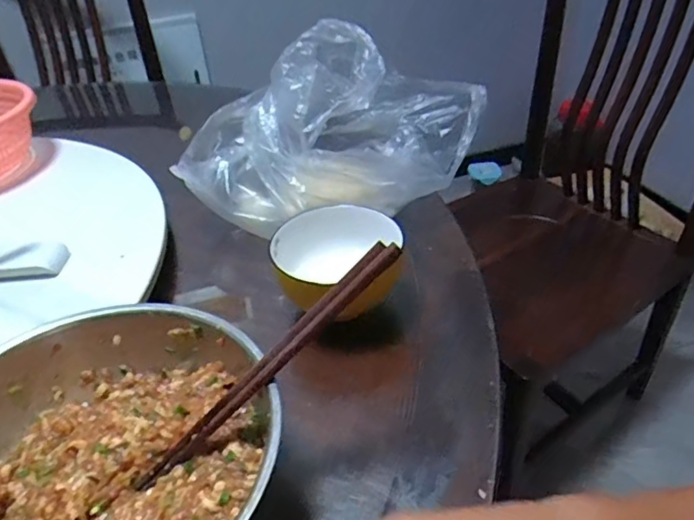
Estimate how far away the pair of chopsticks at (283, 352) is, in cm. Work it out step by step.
Edge pixels: (144, 488), (395, 244)
Real size ~ 21.3 cm
Size in the image = sqrt((395 - 144)**2 + (488 - 244)**2) = 350 px
Focal length ~ 550 px
Depth = focal length * real size / size in the image = 550 * 21.3 / 350 = 33.5 cm
